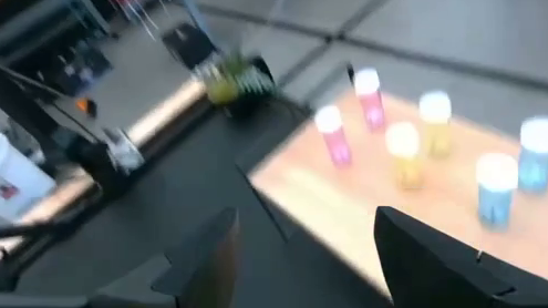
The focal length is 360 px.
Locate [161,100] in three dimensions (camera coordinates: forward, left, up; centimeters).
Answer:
(281.8, 89.1, 42.3)

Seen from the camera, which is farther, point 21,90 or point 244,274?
point 21,90

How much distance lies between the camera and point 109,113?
9.840ft

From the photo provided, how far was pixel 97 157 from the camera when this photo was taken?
0.72 metres

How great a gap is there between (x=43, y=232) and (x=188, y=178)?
0.32 metres

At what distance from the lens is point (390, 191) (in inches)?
14.36

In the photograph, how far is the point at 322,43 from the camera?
8.209 feet

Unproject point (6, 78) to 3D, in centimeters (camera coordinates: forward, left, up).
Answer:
(59.3, 45.0, 12.7)

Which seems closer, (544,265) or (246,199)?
(544,265)

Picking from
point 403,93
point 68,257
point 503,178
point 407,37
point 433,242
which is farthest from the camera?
point 407,37

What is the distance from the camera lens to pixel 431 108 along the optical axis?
0.33 meters

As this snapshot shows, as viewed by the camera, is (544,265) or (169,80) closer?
(544,265)

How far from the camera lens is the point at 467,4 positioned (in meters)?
2.19

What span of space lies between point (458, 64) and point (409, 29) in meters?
0.49

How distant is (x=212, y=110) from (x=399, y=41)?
173.8cm

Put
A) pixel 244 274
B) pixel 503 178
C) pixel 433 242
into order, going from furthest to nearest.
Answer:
1. pixel 244 274
2. pixel 503 178
3. pixel 433 242

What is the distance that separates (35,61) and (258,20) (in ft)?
8.01

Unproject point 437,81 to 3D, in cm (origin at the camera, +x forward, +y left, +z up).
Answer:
(186.2, -84.9, 37.6)

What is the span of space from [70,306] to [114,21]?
488.2 cm

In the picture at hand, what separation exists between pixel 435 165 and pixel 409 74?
5.796 feet

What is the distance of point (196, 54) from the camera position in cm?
294.4

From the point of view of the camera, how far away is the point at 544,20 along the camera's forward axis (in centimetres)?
186.6

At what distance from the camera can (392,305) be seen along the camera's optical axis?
0.43 metres
